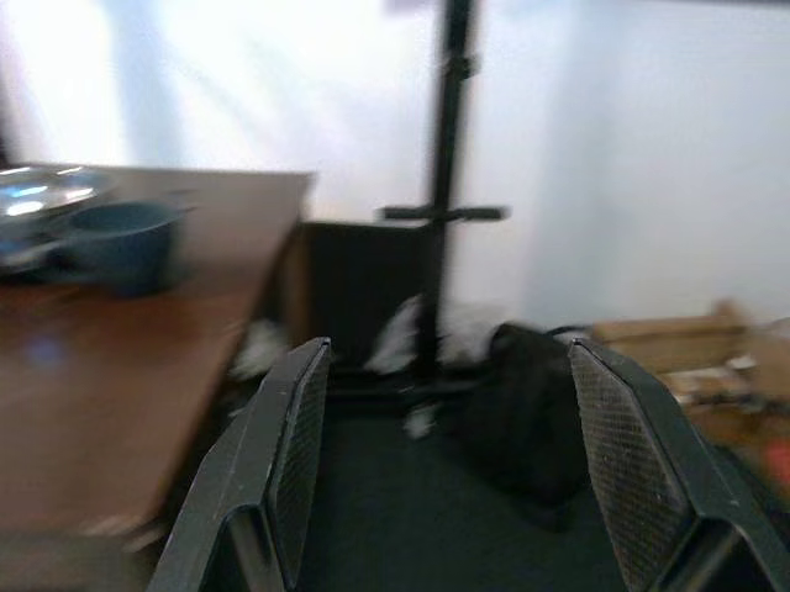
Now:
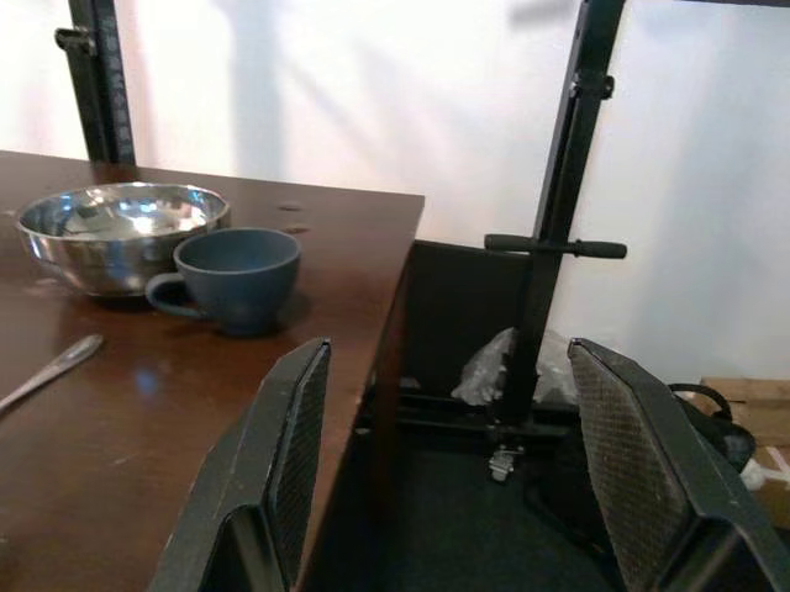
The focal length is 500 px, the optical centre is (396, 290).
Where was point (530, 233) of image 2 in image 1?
[424, 206]
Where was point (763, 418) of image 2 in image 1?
[640, 351]
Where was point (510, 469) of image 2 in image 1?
[424, 426]
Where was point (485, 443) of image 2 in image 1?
[400, 405]
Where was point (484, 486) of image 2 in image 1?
[401, 444]
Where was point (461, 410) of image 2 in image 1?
[375, 378]
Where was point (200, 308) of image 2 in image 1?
[87, 275]
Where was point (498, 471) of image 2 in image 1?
[412, 430]
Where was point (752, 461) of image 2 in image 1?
hidden
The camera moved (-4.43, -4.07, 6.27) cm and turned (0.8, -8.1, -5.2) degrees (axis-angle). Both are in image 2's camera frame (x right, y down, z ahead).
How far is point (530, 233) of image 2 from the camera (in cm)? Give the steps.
Match in image 1: (424, 206)
Lens distortion: small
Without the rotation = (424, 206) rotated by (-0.8, 8.1, 5.2) degrees = (503, 218)
Disparity in x = 503 - 530 = -27 px
Pixels from centre = 503 - 396 = 107 px
Depth = (focal length * move right - pixels from centre * move ahead) / disparity = (500 * (-4.43) - 107 * 6.27) / (-27) = (-2215 - 670.89) / (-27) = -2885.89 / (-27) = 106.9 cm
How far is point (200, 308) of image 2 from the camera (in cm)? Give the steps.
Match in image 1: (87, 275)
Lens distortion: small
Without the rotation = (87, 275) rotated by (-0.8, 8.1, 5.2) degrees = (180, 260)
Disparity in y = 260 - 308 = -48 px
Pixels from centre = 260 - 290 = -30 px
Depth = (focal length * move down - pixels from centre * move ahead) / disparity = (500 * (-4.07) - (-30) * 6.27) / (-48) = (-2035 - (-188.1)) / (-48) = -1846.9 / (-48) = 38.5 cm
